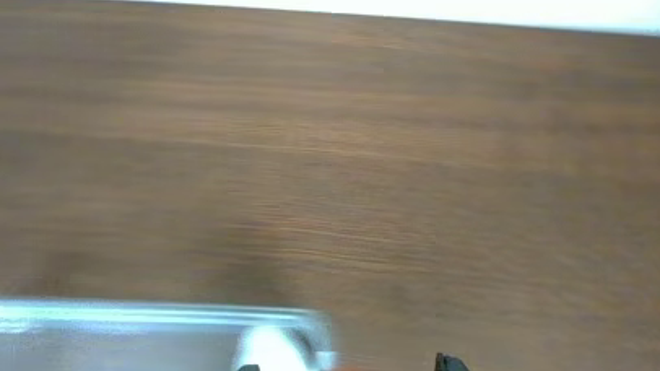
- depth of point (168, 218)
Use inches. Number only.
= 17.5
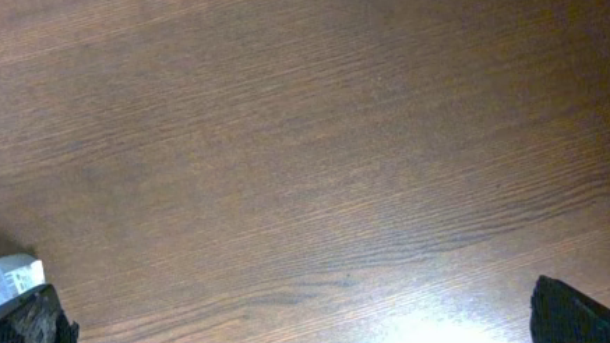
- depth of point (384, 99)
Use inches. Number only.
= 16.5
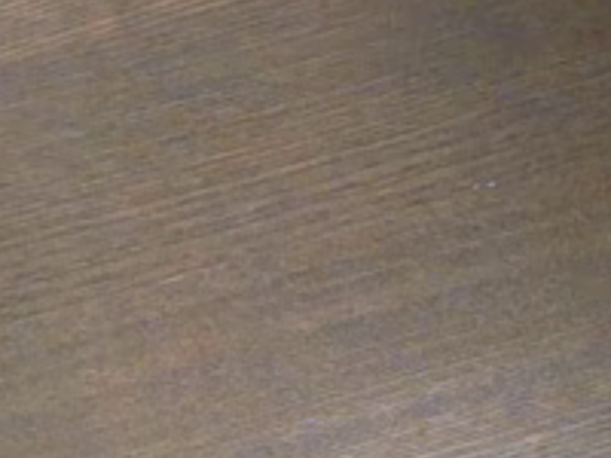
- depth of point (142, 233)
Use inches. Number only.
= 16.0
